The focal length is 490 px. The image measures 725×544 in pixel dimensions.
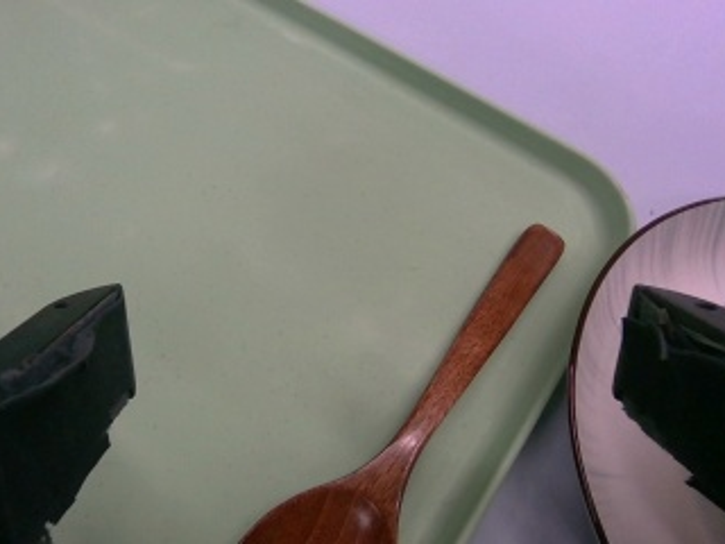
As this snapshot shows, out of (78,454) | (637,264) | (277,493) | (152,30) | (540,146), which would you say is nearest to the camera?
(78,454)

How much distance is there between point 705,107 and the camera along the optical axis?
0.246 metres

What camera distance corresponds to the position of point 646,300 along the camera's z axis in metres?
0.087

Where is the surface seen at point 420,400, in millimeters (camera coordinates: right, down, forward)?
(18, 40, 157)

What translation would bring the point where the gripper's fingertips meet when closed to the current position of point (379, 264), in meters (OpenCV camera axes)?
(0.005, -0.012, 0.073)

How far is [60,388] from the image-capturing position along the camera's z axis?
0.066m

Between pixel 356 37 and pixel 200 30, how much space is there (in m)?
0.078

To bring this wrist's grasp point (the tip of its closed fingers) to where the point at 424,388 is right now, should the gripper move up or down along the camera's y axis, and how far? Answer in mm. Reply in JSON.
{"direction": "down", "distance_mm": 30}

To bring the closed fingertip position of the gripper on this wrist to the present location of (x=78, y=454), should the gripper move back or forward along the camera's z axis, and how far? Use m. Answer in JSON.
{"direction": "back", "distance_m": 0.042}

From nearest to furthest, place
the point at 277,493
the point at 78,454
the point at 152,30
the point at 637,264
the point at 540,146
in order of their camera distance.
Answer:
the point at 78,454 < the point at 277,493 < the point at 637,264 < the point at 540,146 < the point at 152,30

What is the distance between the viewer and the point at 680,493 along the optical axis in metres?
0.149

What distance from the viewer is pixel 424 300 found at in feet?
0.592

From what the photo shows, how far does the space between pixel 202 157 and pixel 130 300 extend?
6.8 cm

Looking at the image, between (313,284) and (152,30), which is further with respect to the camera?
(152,30)

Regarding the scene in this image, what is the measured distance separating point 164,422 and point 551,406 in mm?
126

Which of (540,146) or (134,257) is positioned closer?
(134,257)

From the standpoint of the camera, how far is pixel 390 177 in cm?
20.5

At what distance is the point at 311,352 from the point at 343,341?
0.038ft

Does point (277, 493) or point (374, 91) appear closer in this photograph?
point (277, 493)

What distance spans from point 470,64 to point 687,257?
13.2cm

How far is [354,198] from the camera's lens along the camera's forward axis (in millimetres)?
199

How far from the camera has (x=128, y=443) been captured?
149 mm

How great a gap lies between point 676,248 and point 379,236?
104mm

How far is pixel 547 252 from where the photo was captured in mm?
189

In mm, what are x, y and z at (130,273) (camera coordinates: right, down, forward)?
(-86, 0, 176)

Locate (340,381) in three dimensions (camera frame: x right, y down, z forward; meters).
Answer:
(-0.007, 0.037, 0.164)

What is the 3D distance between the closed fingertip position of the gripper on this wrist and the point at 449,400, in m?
0.060
